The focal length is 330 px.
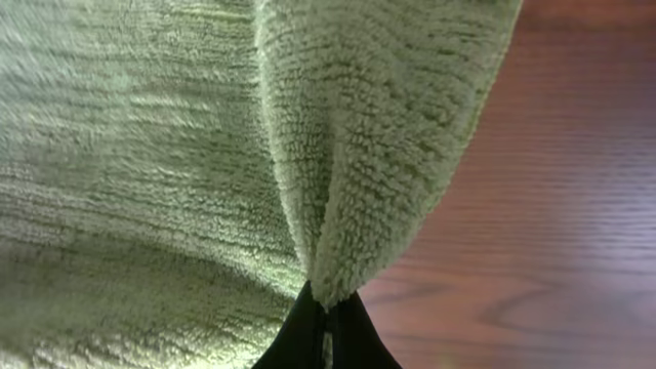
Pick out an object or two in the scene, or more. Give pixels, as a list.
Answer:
- cloth (379,133)

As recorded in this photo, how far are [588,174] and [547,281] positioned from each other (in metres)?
0.091

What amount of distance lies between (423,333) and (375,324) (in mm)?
43

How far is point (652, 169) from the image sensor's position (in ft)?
0.668

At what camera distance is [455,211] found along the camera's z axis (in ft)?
0.722

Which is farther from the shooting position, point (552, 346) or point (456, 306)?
point (552, 346)

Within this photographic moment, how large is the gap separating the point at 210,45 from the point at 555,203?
0.752 feet

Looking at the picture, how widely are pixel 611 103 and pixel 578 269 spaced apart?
4.99 inches

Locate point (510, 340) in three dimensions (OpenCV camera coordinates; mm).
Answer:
(160, 135, 283)

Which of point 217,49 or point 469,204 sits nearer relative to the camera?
point 217,49

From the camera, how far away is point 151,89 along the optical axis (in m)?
0.175

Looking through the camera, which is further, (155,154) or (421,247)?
(421,247)

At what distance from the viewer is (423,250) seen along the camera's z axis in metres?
0.236

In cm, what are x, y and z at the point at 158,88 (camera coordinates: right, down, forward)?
(-8.8, -5.0, 17.5)

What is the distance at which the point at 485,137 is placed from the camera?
0.639 feet

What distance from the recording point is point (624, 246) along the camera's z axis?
23.2cm

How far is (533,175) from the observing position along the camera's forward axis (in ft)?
0.677

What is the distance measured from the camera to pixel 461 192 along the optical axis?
8.37 inches
